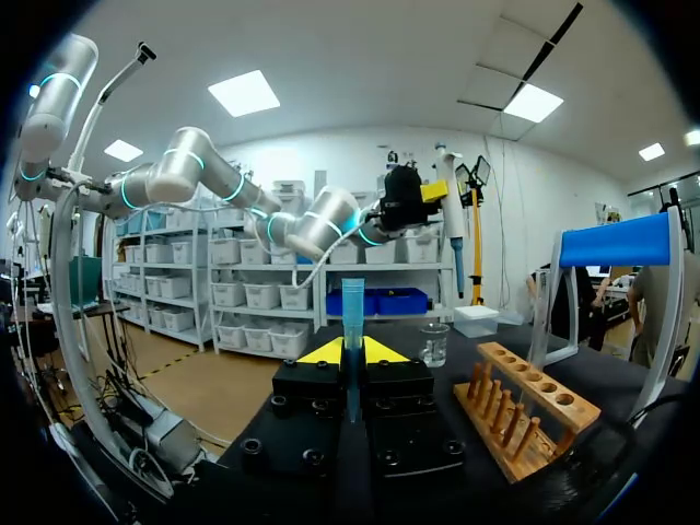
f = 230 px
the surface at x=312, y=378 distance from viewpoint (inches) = 3
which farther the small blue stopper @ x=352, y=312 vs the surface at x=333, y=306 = surface at x=333, y=306
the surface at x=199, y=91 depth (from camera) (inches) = 57
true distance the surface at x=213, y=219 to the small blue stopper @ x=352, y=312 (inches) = 98
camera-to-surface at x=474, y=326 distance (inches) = 22
